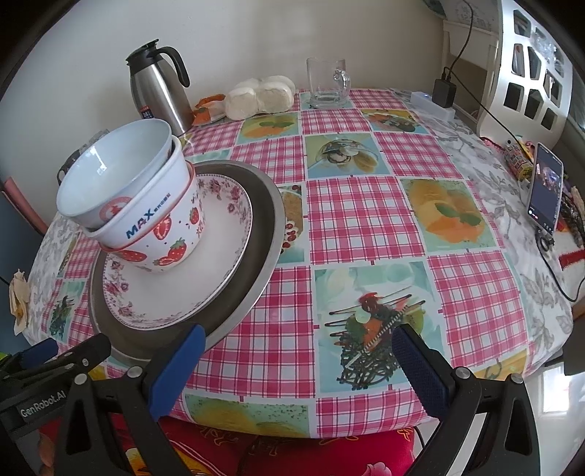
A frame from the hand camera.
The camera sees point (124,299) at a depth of 17.4 cm.
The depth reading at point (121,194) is 10.4 cm.
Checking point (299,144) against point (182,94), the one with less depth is point (299,144).
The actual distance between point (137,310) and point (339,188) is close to 26.5 cm.
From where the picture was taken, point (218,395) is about 16.2 cm away.
